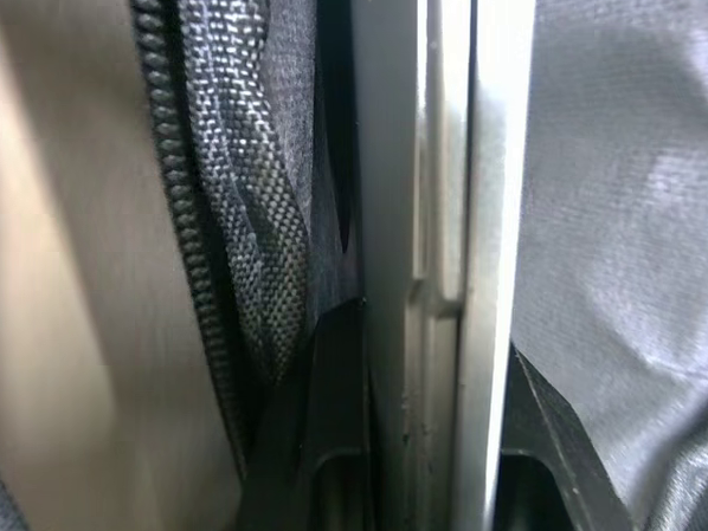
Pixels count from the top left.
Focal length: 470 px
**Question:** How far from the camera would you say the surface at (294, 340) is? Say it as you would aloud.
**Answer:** Seventy-six millimetres

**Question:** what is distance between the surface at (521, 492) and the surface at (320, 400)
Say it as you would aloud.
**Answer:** Thirty millimetres

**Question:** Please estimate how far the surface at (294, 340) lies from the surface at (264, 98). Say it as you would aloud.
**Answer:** Thirty-seven millimetres

